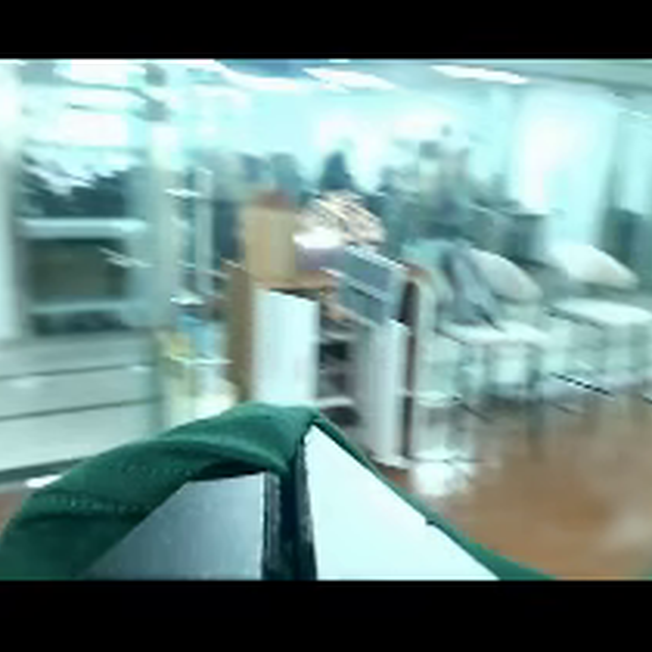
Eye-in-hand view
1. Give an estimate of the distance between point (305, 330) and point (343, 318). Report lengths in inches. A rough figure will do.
9 in.
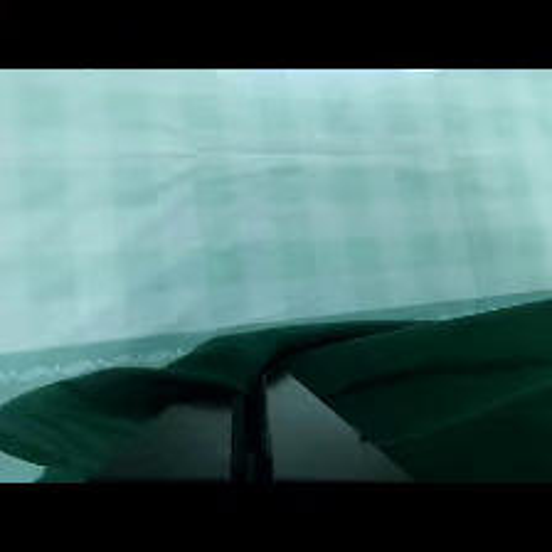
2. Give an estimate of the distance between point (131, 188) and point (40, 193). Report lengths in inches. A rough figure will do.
3 in.
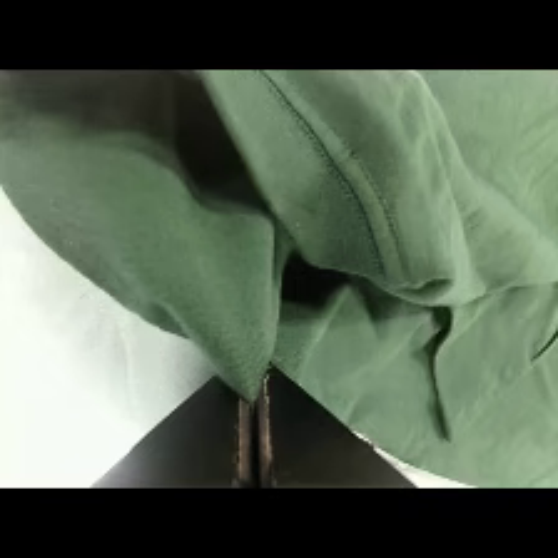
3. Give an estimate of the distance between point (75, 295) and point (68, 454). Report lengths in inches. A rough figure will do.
3 in.
